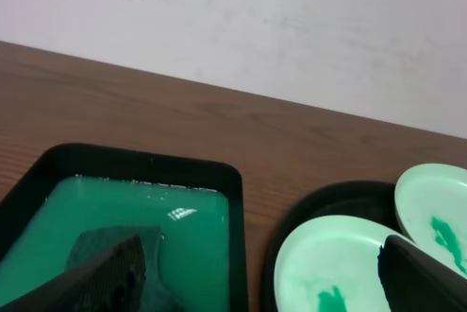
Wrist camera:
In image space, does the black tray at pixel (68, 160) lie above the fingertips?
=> Yes.
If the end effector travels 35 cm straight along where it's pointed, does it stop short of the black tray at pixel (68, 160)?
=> no
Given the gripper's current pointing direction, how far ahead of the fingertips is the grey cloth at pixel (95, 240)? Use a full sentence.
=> Depth-wise, along the approach, the grey cloth at pixel (95, 240) lies in front of the fingers by 10.5 cm.
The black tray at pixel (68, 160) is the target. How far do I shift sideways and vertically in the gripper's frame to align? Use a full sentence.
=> In the gripper's own frame, pointing the fingers straight at the black tray at pixel (68, 160) calls for a shift of 19.2 cm left and 7.6 cm down.
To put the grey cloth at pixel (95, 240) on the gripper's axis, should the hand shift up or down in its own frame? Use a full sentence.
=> In gripper coordinates, the vertical direction toward the grey cloth at pixel (95, 240) is down.
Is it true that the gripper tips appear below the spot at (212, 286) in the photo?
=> No.
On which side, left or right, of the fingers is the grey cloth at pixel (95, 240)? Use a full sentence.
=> To line up with the grey cloth at pixel (95, 240), the gripper must shift left.
